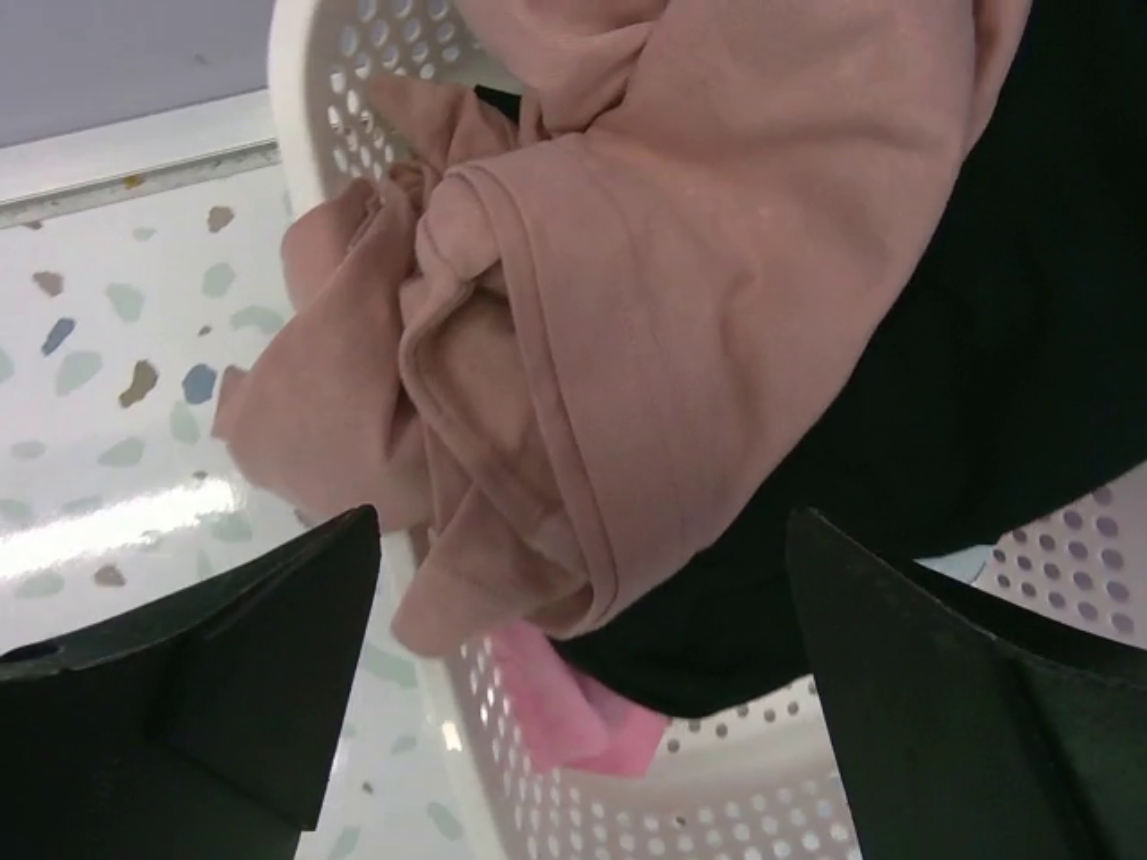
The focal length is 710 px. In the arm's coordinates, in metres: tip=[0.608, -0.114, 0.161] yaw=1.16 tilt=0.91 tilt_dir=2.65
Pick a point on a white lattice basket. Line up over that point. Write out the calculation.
White lattice basket: at (742, 783)
Going straight down, the gripper lands at: (578, 522)
Error right in the image ≈ 0.084 m
Error up in the image ≈ -0.126 m
Image right, in the arm's axes = (cos(yaw), sin(yaw)) = (cos(1.16), sin(1.16)) = (0.399, 0.917)
Image up, in the arm's axes = (-sin(yaw), cos(yaw)) = (-0.917, 0.399)
Move = error right × image right + error up × image up = 0.084 × (0.399, 0.917) + (-0.126) × (-0.917, 0.399) = (0.149, 0.027) m
Goal = tip + move = (0.608, -0.114) + (0.149, 0.027) = (0.757, -0.087) m
Distance to move = √(0.149² + 0.027²) = 0.151 m
Lined up to begin with (within 0.02 m)? 0.151 ≥ 0.02, so no
